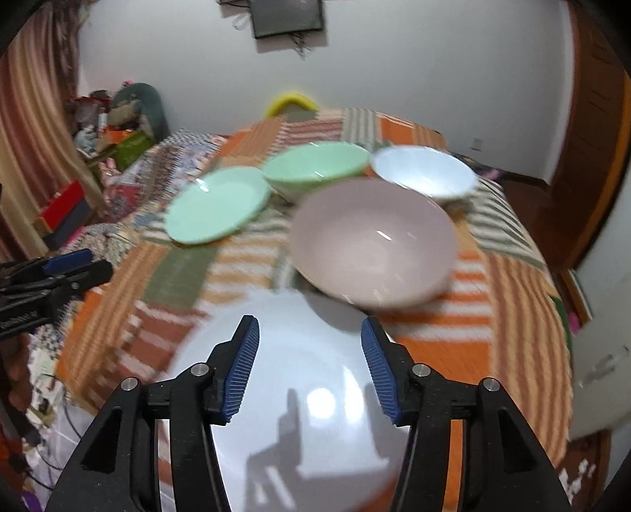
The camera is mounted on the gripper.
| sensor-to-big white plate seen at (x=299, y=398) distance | 17.1 cm |
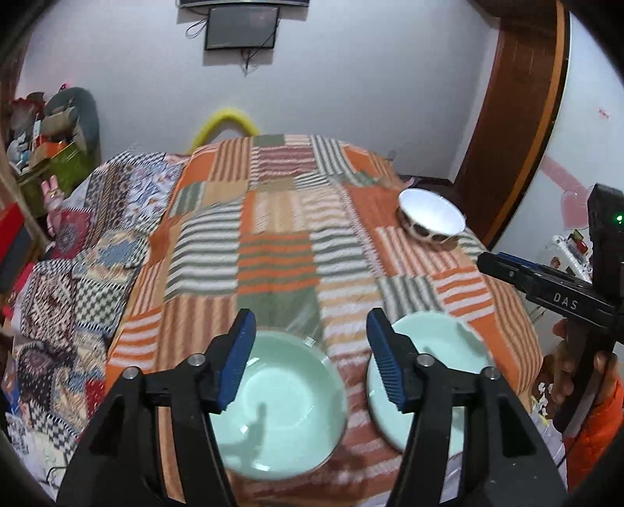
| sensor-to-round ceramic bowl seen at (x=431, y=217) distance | 46.9 cm |
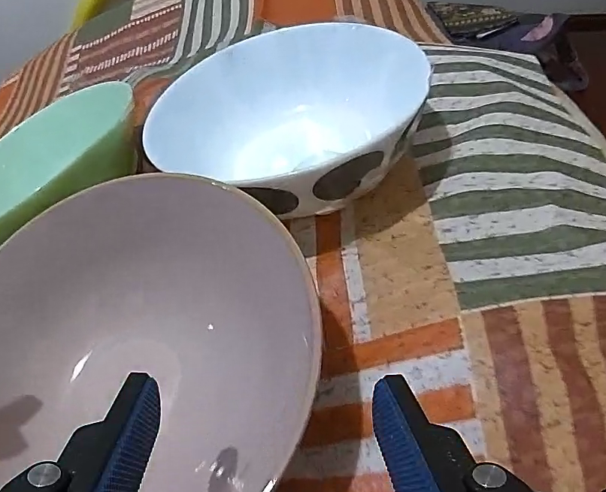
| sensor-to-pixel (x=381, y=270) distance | 18.4 cm |
